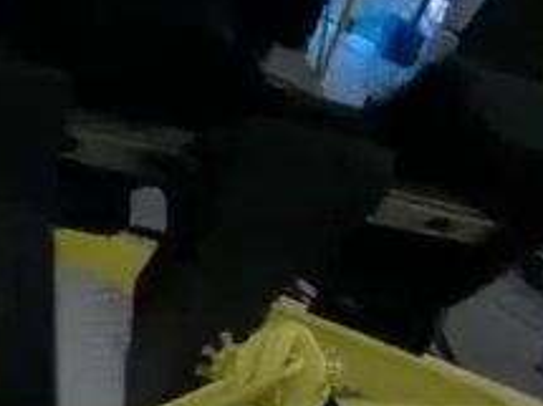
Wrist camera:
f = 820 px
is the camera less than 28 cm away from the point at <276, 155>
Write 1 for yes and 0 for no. 1
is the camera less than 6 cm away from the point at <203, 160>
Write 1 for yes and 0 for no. 0
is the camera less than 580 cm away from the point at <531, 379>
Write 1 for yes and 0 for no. 1
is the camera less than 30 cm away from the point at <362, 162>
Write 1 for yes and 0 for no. 1
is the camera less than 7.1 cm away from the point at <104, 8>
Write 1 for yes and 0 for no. 0
